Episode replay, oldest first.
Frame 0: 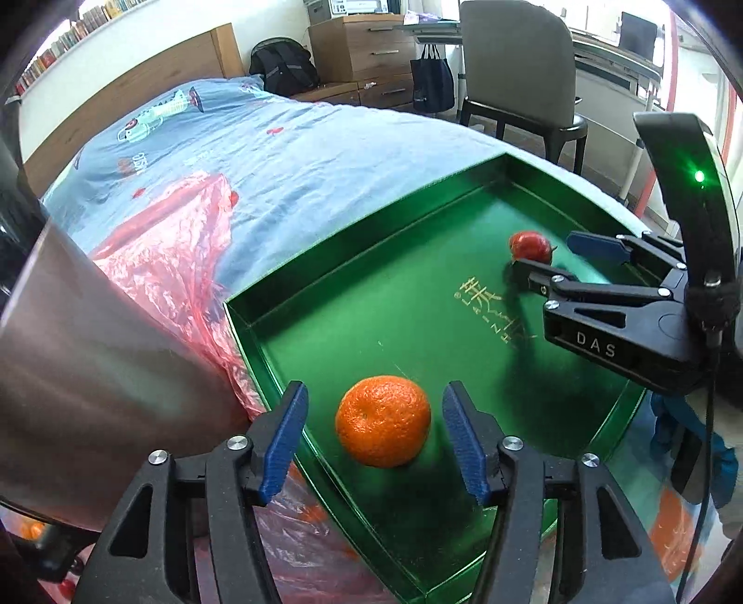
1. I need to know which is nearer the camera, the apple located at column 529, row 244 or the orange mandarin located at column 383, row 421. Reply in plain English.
the orange mandarin
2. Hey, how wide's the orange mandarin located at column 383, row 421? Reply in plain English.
Maybe 4.5 cm.
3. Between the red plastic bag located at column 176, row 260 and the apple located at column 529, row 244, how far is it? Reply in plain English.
Roughly 32.1 cm.
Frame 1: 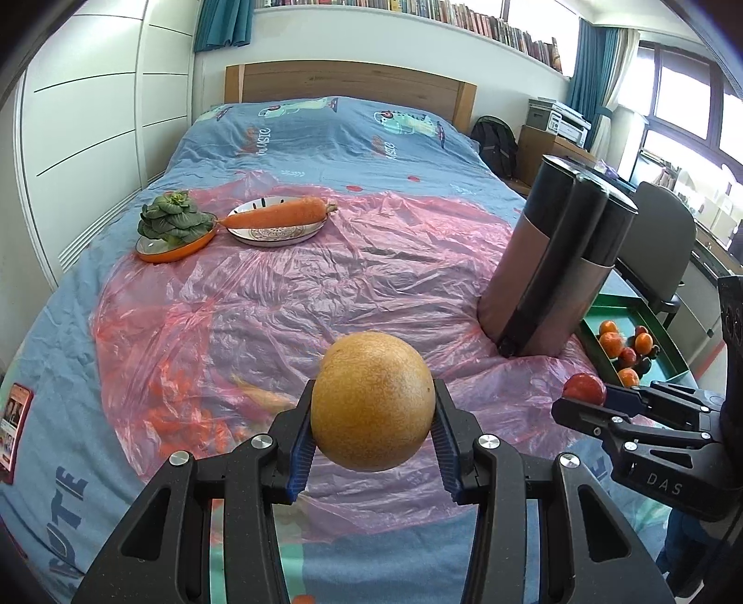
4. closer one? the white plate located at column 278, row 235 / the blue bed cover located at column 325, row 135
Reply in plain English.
The nearer one is the white plate.
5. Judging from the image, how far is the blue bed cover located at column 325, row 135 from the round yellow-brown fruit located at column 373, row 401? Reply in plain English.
Straight line: 117.8 cm.
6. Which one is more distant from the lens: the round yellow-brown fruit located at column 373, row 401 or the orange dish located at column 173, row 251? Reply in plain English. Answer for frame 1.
I'd go with the orange dish.
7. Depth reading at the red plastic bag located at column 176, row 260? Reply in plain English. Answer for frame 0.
Somewhere near 24.1 cm.
